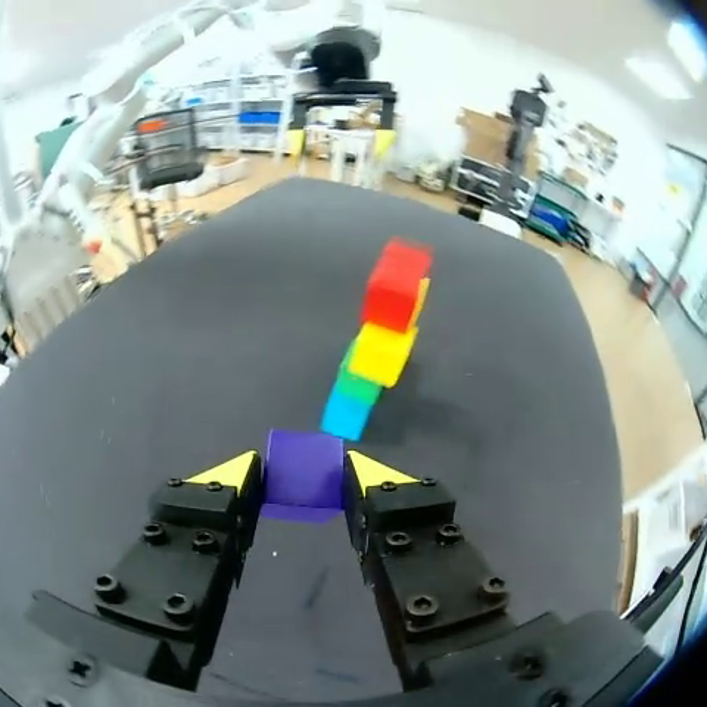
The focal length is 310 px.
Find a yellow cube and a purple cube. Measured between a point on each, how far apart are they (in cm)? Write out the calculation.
Yellow cube: at (380, 349), depth ≈ 18.2 cm
Purple cube: at (305, 463), depth ≈ 10.5 cm
Gap across the image ≈ 5.7 cm
Depth gap = 18.2 - 10.5 = 7.7 cm
Distance = √(gap across the image² + depth gap²) = √(5.7² + 7.7²) = 9.6 cm
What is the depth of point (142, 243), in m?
1.58
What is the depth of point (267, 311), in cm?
33.0
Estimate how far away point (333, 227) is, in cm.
49.0
